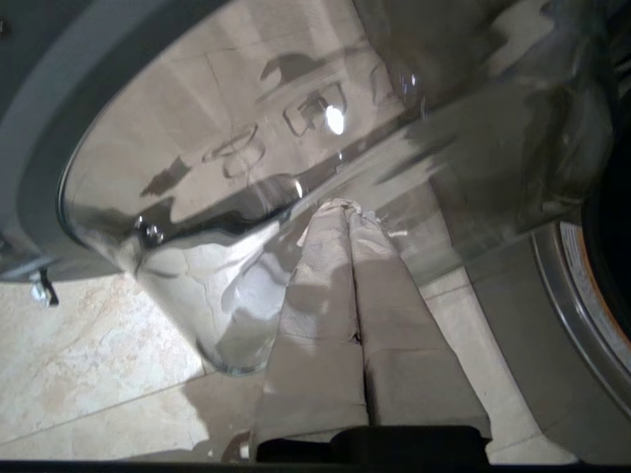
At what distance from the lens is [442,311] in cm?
89.2

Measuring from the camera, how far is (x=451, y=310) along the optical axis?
0.899 metres

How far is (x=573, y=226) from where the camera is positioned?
577 millimetres

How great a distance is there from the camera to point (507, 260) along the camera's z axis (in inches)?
27.60
